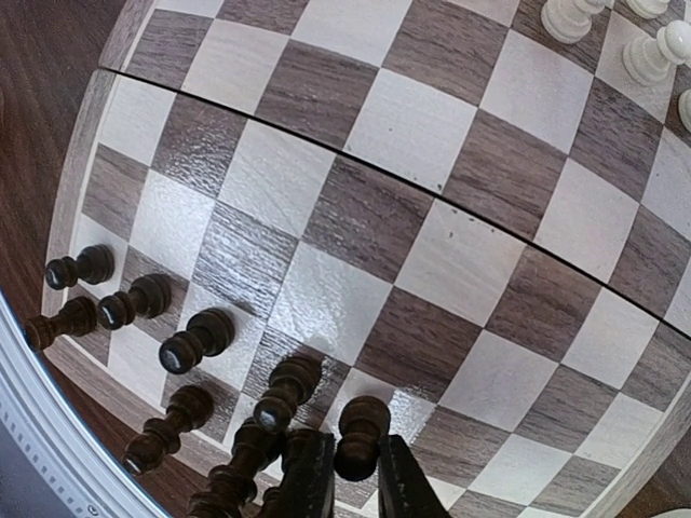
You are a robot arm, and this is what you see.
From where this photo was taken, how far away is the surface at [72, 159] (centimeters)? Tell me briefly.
11.8 cm, roughly.
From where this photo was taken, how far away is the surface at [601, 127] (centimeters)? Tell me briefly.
9.0 cm, roughly.
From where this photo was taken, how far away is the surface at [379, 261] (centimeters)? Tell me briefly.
10.6 cm, roughly.
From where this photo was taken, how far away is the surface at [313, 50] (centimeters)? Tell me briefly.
9.9 cm, roughly.
